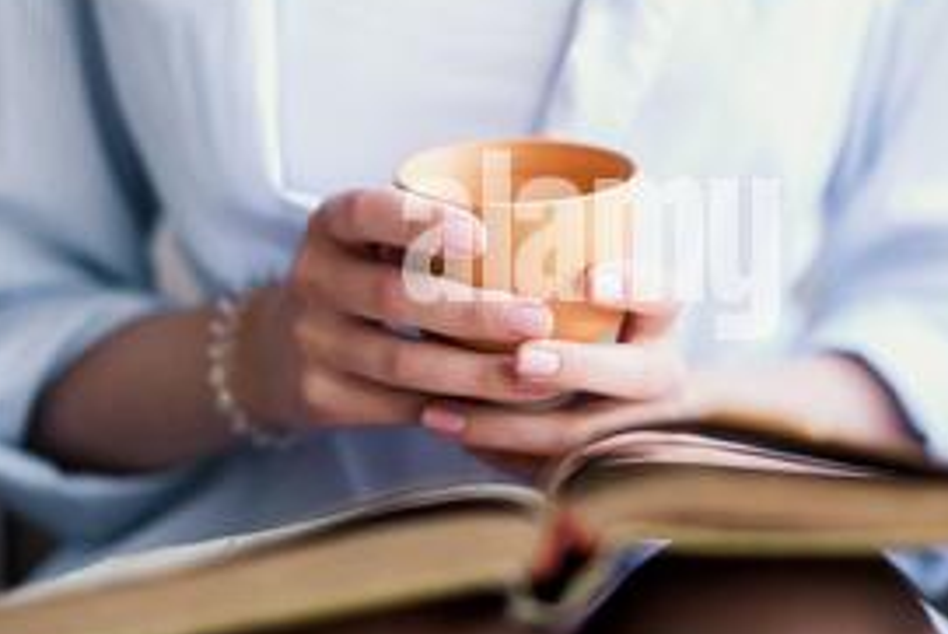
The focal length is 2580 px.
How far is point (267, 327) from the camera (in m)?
0.97
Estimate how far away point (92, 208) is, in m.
1.07
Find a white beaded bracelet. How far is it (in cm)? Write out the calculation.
Location: (225, 373)
Endpoints: (215, 306), (257, 446)
Apparent size = sqrt((257 - 215)^2 + (446 - 306)^2) = 146 px
Real size: about 5.6 cm
Distance = focal length * real size / apparent size = 2580 * 5.6 / 146 = 99.0 cm
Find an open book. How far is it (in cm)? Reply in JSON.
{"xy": [557, 544], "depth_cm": 79.6}
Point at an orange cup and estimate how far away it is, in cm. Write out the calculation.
Location: (536, 222)
Endpoints: (435, 148), (620, 313)
Apparent size = sqrt((620 - 435)^2 + (313 - 148)^2) = 248 px
Real size: about 8.4 cm
Distance = focal length * real size / apparent size = 2580 * 8.4 / 248 = 87.4 cm
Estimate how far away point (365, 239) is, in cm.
88.7
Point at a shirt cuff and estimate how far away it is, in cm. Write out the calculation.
Location: (8, 408)
Endpoints: (1, 309), (82, 541)
Apparent size = sqrt((82 - 1)^2 + (541 - 309)^2) = 246 px
Real size: about 9.8 cm
Distance = focal length * real size / apparent size = 2580 * 9.8 / 246 = 102.8 cm
